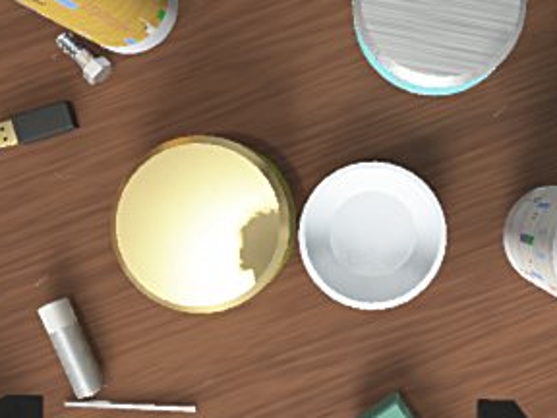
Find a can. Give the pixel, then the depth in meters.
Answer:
(202, 223), 0.312 meters

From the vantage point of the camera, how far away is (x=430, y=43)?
0.961 ft

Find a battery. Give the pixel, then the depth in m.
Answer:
(72, 347), 0.346 m

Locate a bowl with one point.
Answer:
(372, 235)

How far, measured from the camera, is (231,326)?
0.35 metres

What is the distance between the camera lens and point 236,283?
0.31 meters

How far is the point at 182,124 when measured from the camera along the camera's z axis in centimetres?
34.8

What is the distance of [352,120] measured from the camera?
33.5cm

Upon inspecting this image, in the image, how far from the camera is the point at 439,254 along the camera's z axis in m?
0.31

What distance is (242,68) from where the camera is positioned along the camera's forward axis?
0.34 meters
